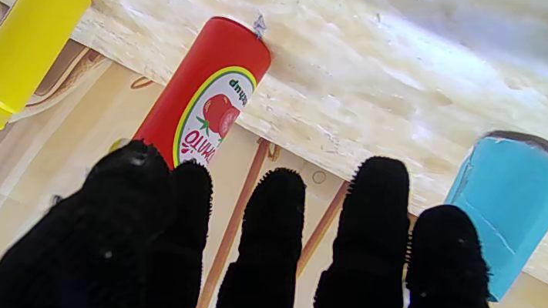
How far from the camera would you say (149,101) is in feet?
1.656

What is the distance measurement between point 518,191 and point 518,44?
0.073 m

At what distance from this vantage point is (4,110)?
30.5 centimetres

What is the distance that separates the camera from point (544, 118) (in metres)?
0.185

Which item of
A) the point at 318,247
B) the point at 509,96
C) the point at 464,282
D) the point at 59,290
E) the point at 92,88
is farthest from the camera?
the point at 92,88

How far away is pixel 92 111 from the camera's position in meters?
0.494

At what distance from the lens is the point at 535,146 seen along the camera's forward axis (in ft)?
0.659

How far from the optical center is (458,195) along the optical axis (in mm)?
214

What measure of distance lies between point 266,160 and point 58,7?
0.261m

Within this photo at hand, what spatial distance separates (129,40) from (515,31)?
329 mm

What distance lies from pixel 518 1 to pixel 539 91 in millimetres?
46

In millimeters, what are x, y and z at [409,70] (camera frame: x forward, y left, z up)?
(201, -58, 36)

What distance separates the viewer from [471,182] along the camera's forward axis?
0.211m

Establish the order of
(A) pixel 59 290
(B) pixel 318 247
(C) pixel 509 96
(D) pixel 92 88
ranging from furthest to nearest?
(D) pixel 92 88 → (B) pixel 318 247 → (C) pixel 509 96 → (A) pixel 59 290

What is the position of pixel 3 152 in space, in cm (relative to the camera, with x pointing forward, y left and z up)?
(47.2, 33.1, 0.4)

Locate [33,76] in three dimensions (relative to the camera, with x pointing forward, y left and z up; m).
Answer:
(0.315, 0.191, 0.062)

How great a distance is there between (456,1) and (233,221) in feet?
1.151

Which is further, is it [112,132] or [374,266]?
[112,132]

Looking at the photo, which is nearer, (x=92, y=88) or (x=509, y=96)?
(x=509, y=96)

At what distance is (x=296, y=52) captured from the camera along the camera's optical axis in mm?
242

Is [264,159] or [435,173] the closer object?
[435,173]

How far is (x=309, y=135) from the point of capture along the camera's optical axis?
0.371 m

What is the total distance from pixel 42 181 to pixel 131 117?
0.431ft
